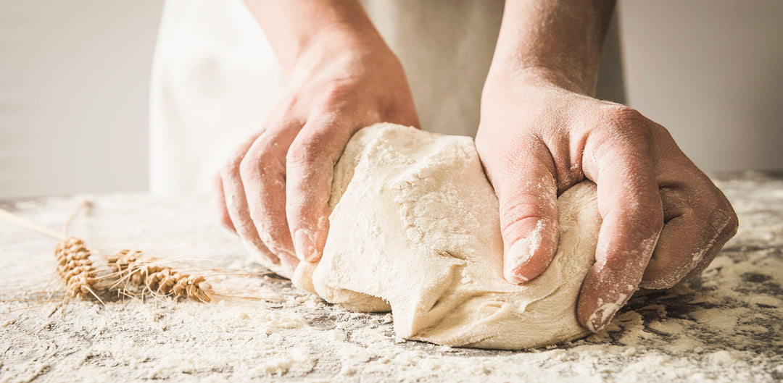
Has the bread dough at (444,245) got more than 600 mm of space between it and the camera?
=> no
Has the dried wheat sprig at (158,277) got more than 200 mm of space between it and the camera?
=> yes
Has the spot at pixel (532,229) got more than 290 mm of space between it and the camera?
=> yes
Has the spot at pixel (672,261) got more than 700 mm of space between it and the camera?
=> no
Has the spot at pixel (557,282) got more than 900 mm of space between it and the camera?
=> no
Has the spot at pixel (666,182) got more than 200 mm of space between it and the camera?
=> yes
